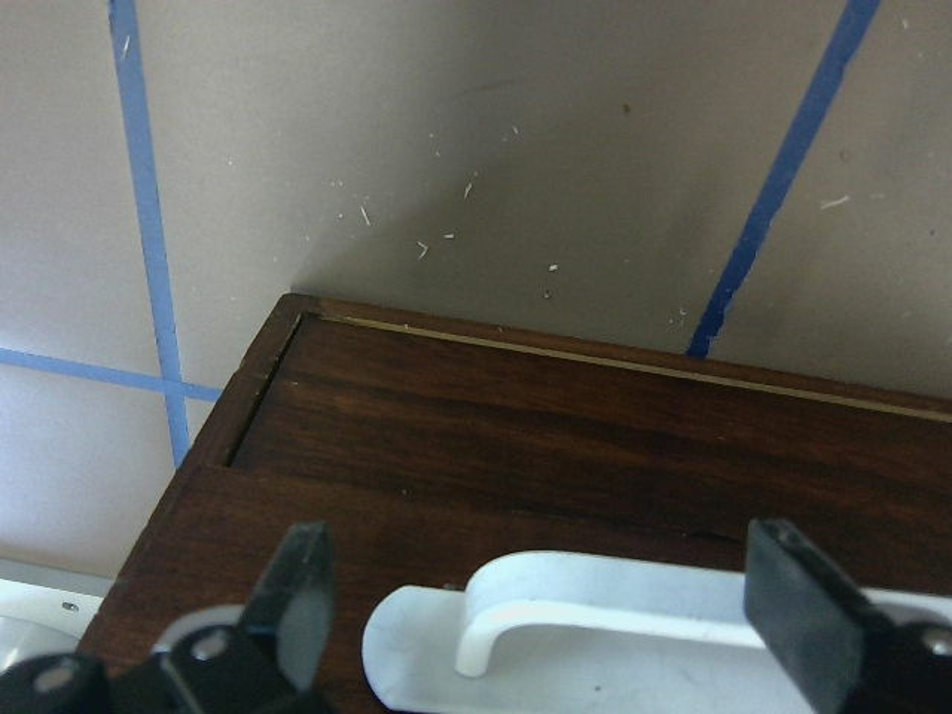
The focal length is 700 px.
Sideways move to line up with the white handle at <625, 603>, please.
right by 2.1 centimeters
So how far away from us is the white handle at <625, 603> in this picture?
16.3 centimeters
